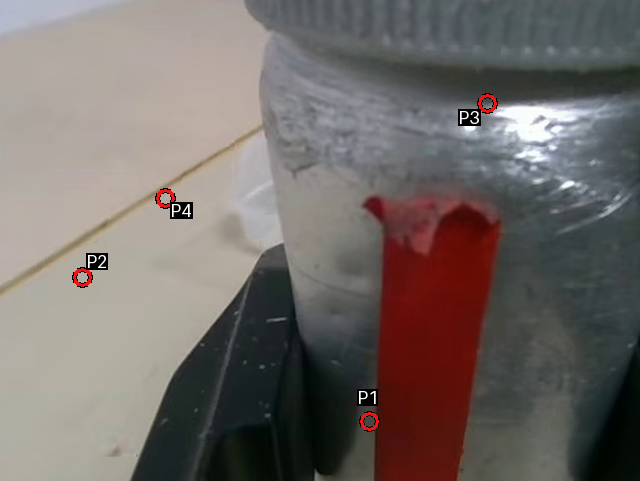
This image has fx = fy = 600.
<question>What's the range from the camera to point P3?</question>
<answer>approximately 2.0 in</answer>
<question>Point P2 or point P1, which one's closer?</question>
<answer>point P1</answer>
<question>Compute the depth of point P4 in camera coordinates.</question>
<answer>approximately 12.4 in</answer>
